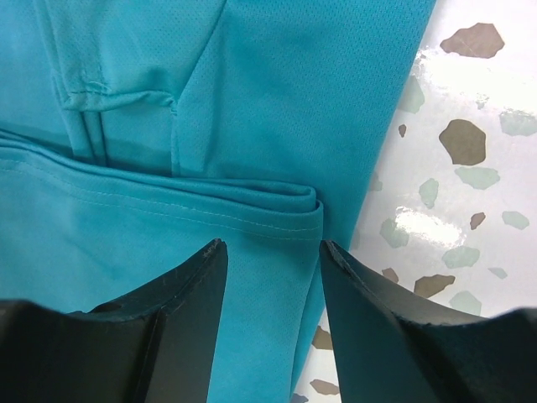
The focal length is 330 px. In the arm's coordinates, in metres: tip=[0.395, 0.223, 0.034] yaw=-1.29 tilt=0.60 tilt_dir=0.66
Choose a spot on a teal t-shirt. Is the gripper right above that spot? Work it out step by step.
Teal t-shirt: pixel (169, 126)
Going straight down, the gripper lands at: (277, 237)
Gap right in the picture ≈ -0.056 m
Gap up in the picture ≈ 0.051 m
Picture right, in the arm's axes = (cos(yaw), sin(yaw)) = (cos(-1.29), sin(-1.29)) = (0.277, -0.961)
Picture up, in the arm's axes = (-sin(yaw), cos(yaw)) = (0.961, 0.277)
Move = gap right × picture right + gap up × picture up = -0.056 × (0.277, -0.961) + 0.051 × (0.961, 0.277) = (0.033, 0.068) m
Target = tip + move = (0.395, 0.223) + (0.033, 0.068) = (0.428, 0.291) m
Length of the move = √(0.033² + 0.068²) = 0.076 m
Lined up (within 0.02 m)? 0.076 ≥ 0.02, so no
